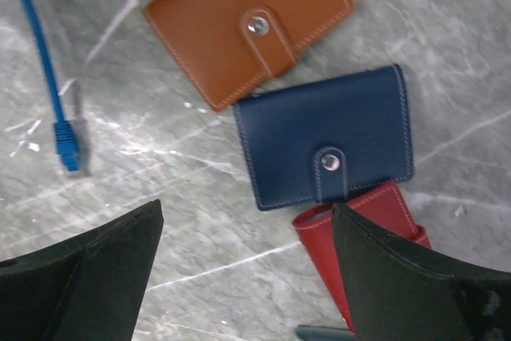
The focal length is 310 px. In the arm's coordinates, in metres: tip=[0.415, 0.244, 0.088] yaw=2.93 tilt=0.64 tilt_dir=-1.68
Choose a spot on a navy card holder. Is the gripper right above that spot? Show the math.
Navy card holder: at (325, 129)
Where the gripper would land: (254, 177)
Error right in the picture ≈ 0.044 m
Error up in the picture ≈ 0.032 m
Picture right, in the arm's axes = (cos(yaw), sin(yaw)) = (cos(2.93), sin(2.93)) = (-0.978, 0.210)
Picture up, in the arm's axes = (-sin(yaw), cos(yaw)) = (-0.210, -0.978)
Move = error right · picture right + error up · picture up = 0.044 · (-0.978, 0.210) + 0.032 · (-0.210, -0.978) = (-0.050, -0.022) m
Goal = tip + move = (0.415, 0.244) + (-0.050, -0.022) = (0.365, 0.222) m
Length of the move = √((-0.050)² + (-0.022)²) = 0.055 m
Lined up (within 0.02 m)? 0.055 ≥ 0.02, so no
